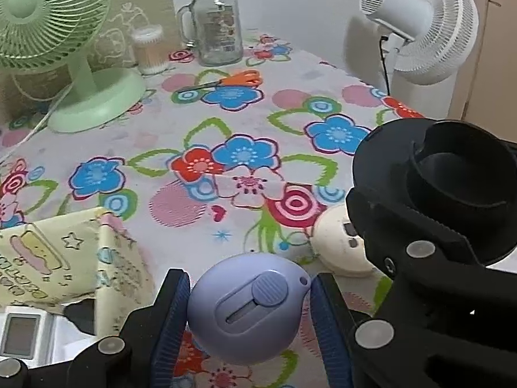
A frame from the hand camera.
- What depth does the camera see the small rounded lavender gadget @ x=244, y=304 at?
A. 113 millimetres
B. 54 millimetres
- A
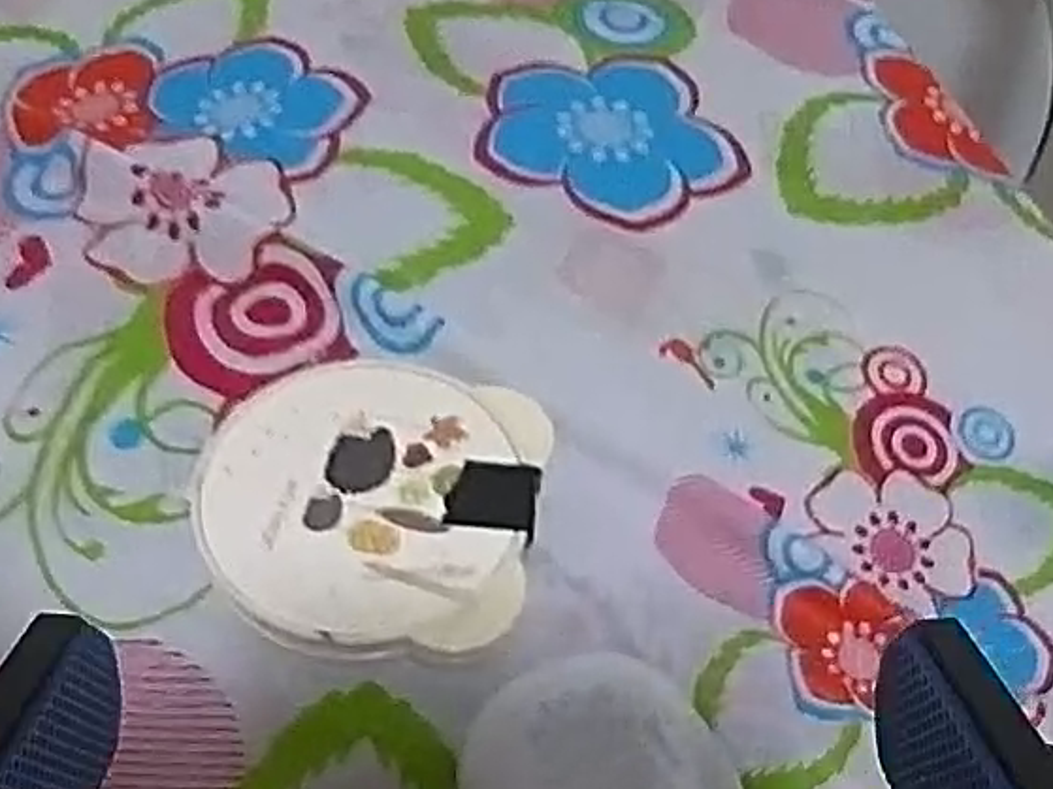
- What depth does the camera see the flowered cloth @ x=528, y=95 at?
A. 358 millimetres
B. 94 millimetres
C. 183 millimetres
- A
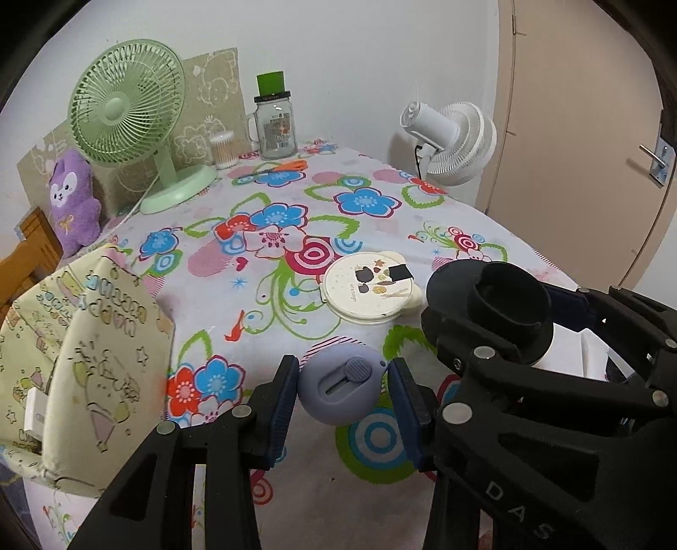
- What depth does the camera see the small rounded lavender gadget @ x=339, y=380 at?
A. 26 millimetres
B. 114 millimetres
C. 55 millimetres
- B
